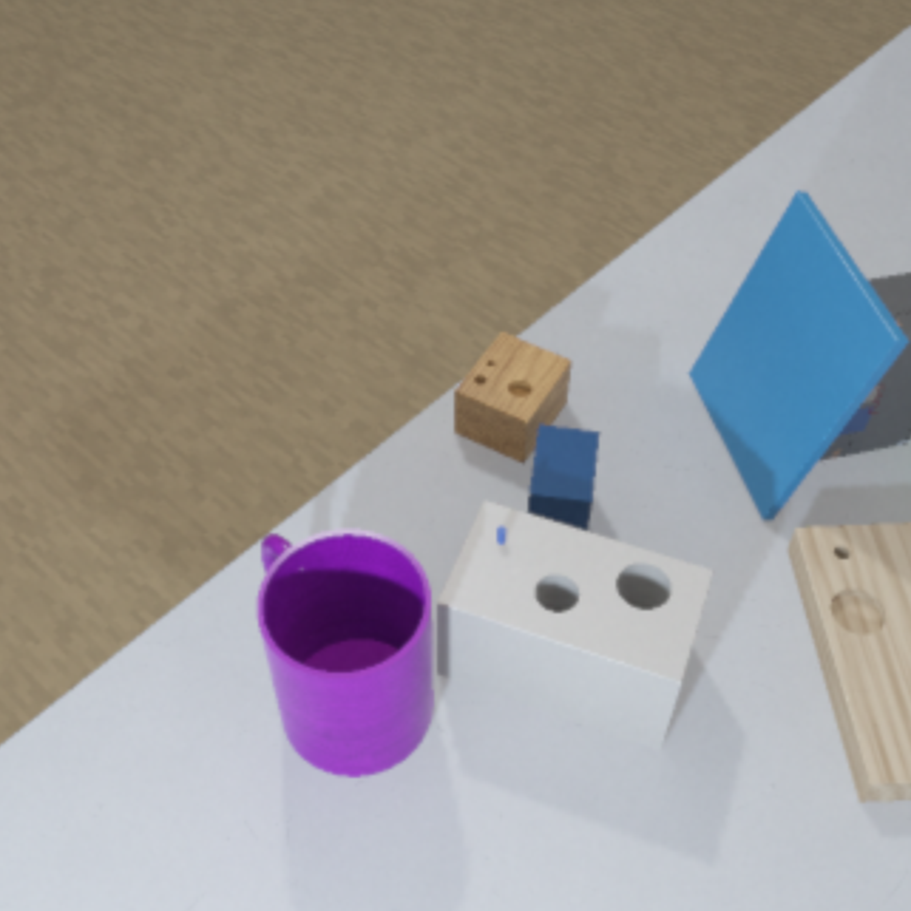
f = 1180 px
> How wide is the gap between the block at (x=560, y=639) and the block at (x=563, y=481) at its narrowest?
2.7 centimetres
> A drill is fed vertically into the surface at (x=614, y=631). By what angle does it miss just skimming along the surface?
90°
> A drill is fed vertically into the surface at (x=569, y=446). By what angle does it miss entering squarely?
0°
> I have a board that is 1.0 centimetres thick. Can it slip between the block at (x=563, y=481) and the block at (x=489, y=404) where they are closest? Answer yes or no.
Yes
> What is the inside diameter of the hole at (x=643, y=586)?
2.9 centimetres
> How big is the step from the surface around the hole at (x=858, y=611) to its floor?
0.8 centimetres
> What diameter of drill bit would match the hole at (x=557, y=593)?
2.4 centimetres
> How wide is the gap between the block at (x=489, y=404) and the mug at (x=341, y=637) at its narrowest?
15.6 centimetres
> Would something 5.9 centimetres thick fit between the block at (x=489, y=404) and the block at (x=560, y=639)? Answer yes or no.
Yes
